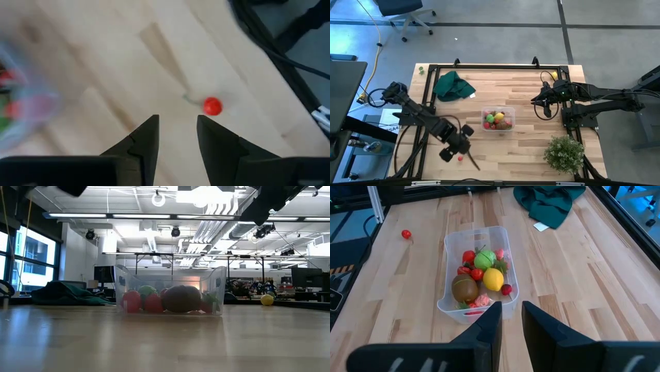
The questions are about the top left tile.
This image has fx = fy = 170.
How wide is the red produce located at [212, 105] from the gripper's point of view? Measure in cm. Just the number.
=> 2.6
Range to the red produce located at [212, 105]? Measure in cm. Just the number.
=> 22.5
